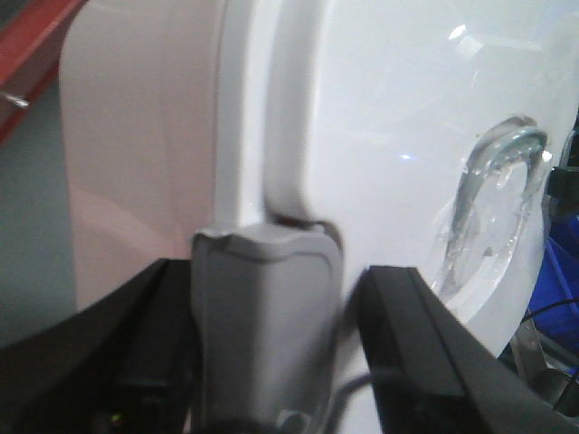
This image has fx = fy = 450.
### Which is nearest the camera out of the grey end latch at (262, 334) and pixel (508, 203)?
The grey end latch at (262, 334)

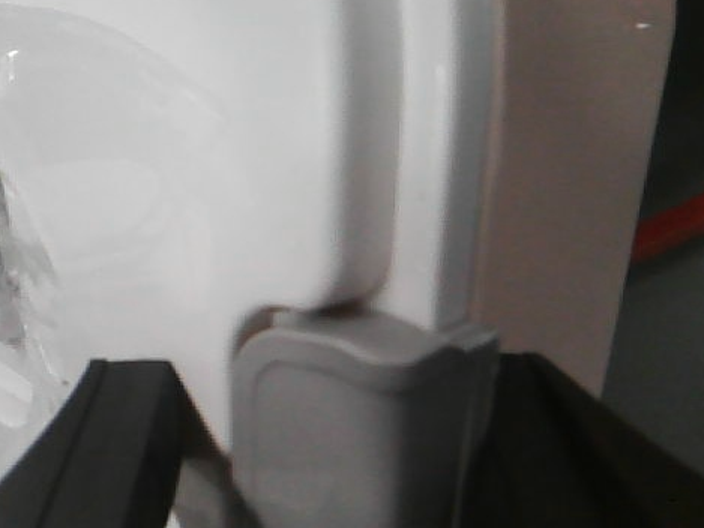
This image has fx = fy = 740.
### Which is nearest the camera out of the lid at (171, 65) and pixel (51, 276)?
The lid at (171, 65)

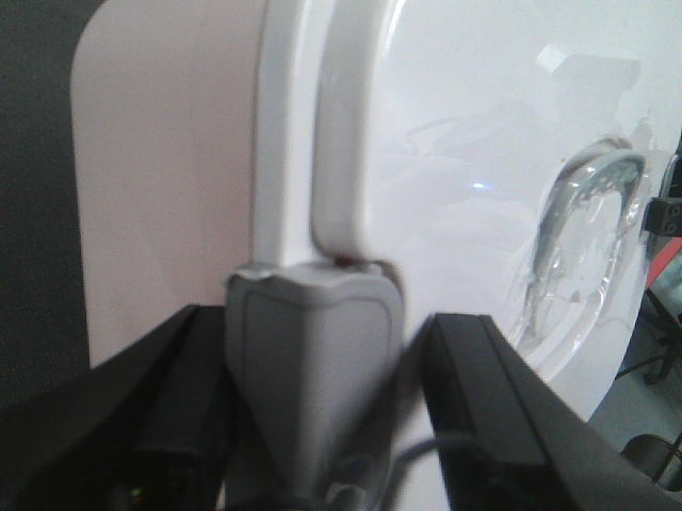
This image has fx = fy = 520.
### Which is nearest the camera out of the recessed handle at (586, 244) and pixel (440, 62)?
Pixel (440, 62)

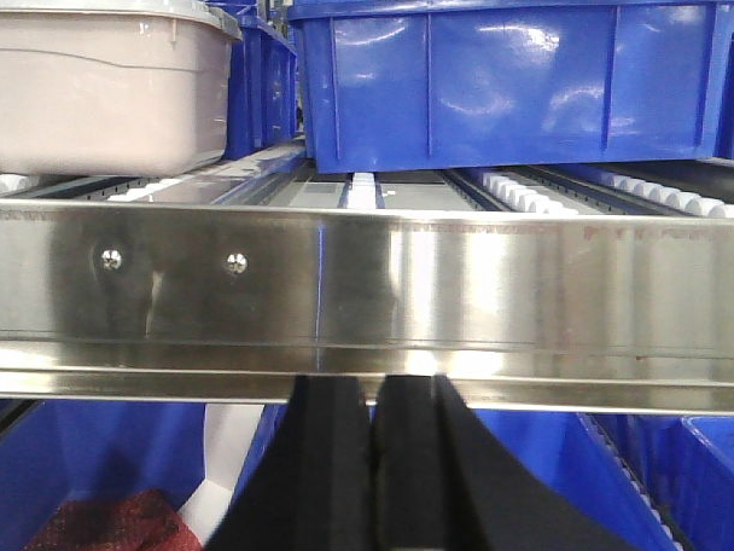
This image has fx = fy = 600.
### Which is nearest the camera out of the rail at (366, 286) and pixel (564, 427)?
The rail at (366, 286)

